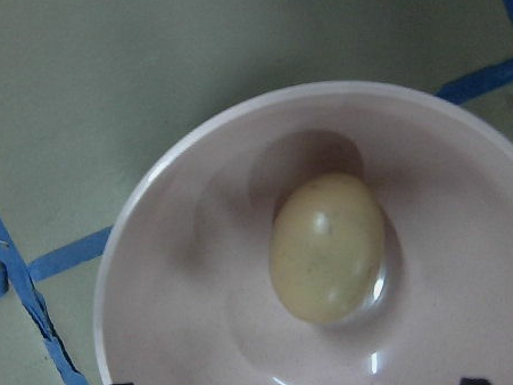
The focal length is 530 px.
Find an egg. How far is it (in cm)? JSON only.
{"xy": [329, 237], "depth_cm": 19.0}
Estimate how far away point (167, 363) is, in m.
0.191
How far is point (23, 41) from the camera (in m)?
0.212
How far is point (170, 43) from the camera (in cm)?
21.2
